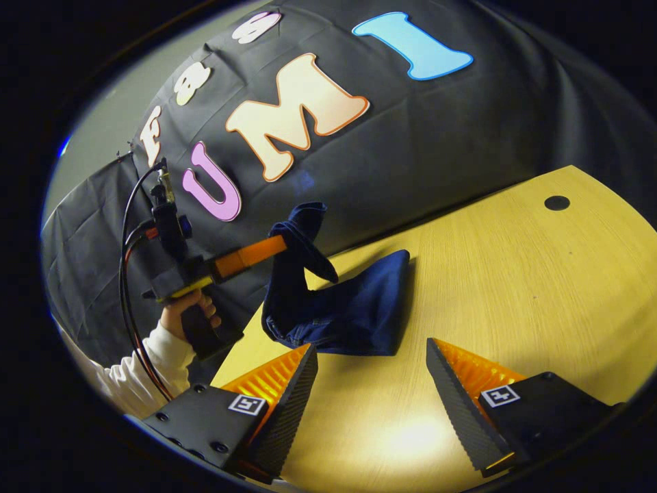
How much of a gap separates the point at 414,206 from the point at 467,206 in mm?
139

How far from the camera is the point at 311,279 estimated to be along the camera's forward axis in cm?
72.9

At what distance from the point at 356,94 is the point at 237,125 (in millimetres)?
371

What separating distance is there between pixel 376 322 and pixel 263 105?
2.174ft

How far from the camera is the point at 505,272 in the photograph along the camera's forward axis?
25.3 centimetres

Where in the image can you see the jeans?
(348,311)

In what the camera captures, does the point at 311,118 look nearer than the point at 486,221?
No

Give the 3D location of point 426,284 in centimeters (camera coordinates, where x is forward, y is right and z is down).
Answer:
(36.1, 17.4, 7.8)

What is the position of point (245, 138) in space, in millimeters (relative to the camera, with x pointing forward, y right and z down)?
(552, -264, -359)

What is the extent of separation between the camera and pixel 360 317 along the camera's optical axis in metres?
0.366

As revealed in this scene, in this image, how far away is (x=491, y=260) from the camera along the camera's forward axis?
0.962 feet

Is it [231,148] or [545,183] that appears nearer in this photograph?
[545,183]

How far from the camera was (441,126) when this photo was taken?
36.6 cm

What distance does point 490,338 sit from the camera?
0.635 ft

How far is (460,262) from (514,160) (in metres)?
0.325

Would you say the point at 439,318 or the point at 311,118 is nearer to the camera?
the point at 439,318

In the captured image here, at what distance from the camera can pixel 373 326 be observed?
33.7 centimetres

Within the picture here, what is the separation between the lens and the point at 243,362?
1.669 feet

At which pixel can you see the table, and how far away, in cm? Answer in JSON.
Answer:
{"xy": [547, 274], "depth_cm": 19.0}
